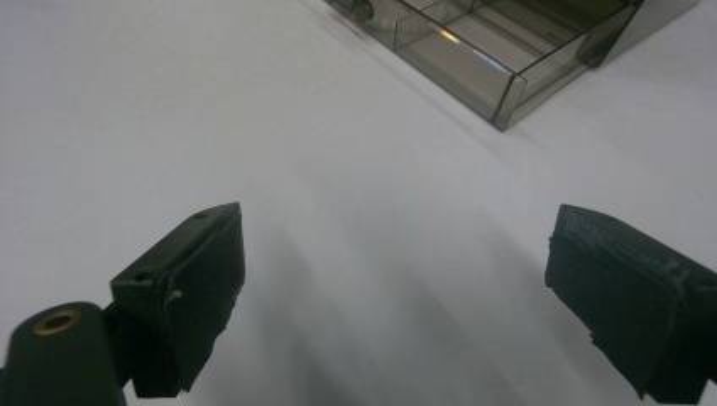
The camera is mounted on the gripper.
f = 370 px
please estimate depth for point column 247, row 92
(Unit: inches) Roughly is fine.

7 in from the camera.

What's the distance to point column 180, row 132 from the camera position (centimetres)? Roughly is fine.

17 cm from the camera.

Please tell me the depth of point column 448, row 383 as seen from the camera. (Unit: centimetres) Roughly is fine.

That's 12 cm.

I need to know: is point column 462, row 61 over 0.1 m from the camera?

Yes

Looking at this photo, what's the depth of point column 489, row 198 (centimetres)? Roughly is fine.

Somewhere near 16 cm.

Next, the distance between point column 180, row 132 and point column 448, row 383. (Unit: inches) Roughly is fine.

6 in

